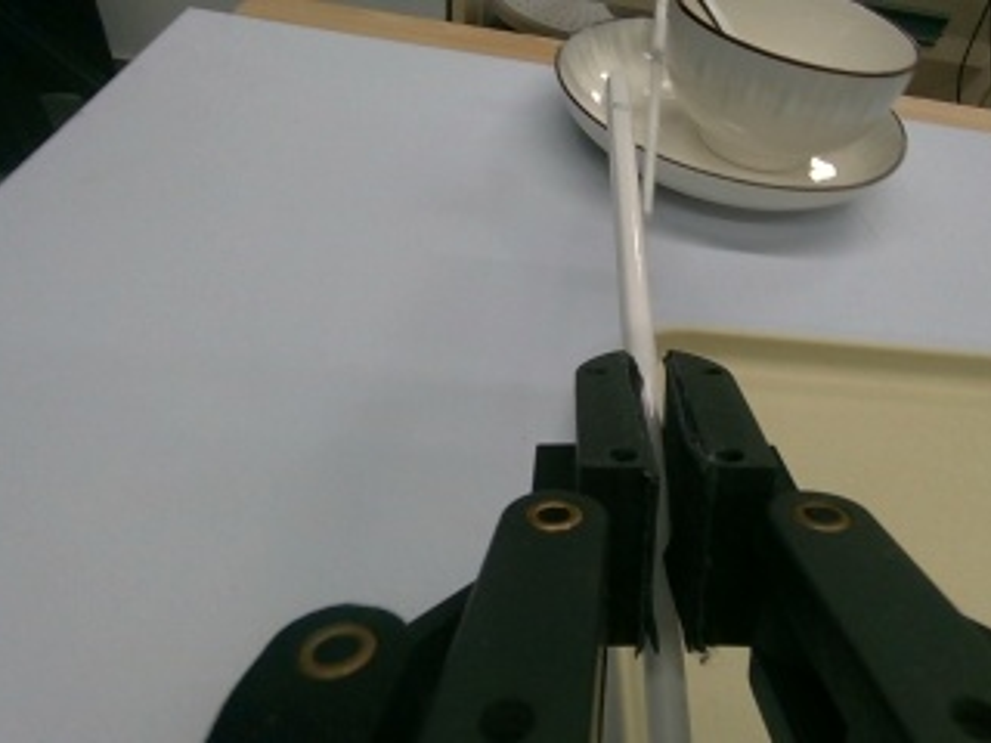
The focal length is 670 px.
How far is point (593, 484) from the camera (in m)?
0.08
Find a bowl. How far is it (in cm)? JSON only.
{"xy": [785, 69], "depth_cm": 26.8}
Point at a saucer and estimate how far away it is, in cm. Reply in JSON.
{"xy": [608, 47], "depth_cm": 37.0}
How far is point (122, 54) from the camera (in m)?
1.36
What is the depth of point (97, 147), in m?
0.27
